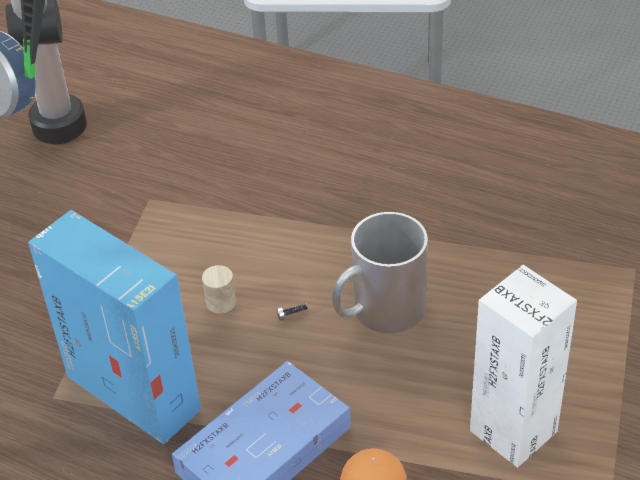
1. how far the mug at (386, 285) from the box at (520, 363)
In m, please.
0.23 m
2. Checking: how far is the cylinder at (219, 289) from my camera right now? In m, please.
1.48 m
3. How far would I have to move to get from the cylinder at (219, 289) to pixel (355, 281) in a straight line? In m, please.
0.16 m
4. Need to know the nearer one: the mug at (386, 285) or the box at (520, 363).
The box
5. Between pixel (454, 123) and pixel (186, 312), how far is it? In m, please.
0.47 m
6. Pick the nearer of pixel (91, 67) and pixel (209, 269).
Pixel (209, 269)
